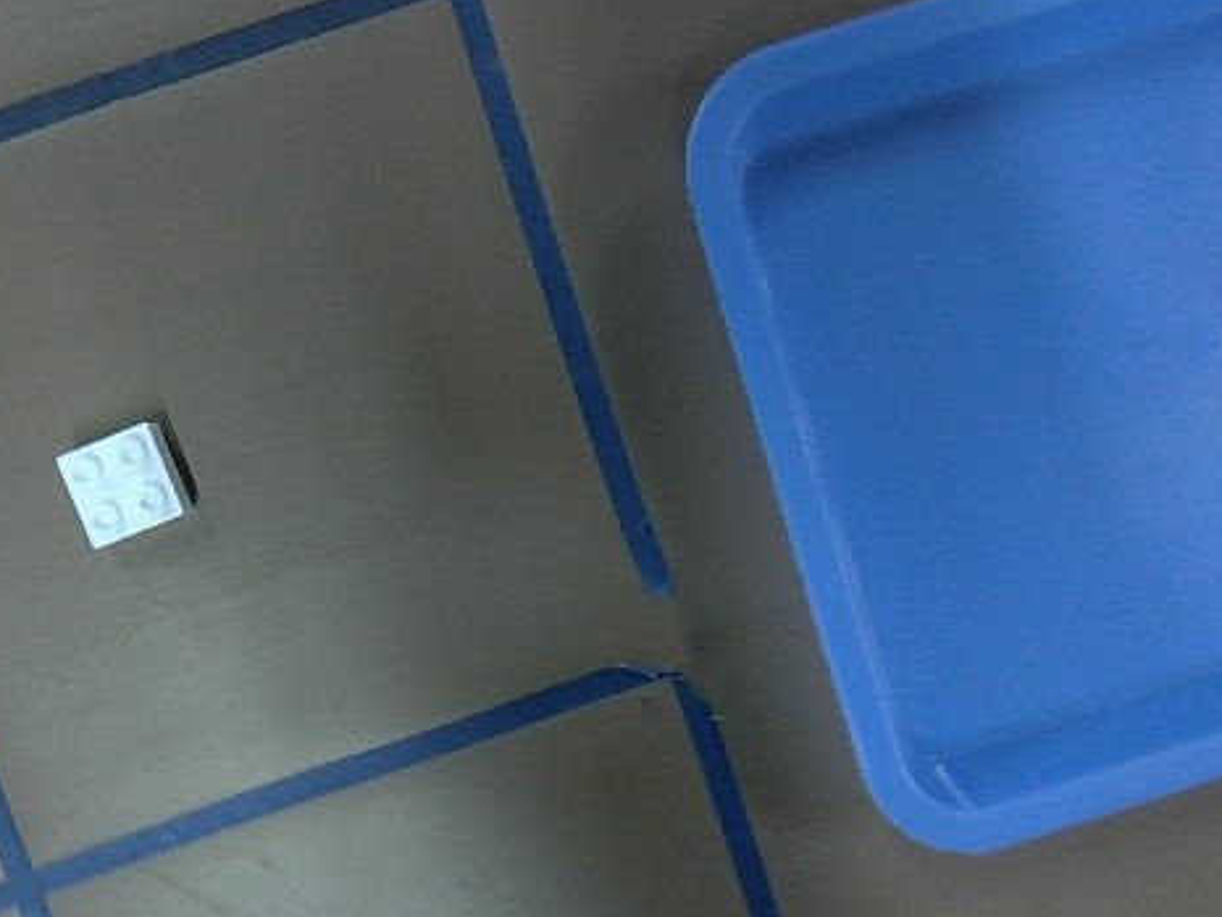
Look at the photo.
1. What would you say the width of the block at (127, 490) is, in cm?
4
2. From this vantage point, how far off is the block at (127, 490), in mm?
399
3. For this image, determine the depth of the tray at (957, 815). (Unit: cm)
39
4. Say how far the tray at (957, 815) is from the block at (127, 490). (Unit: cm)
29
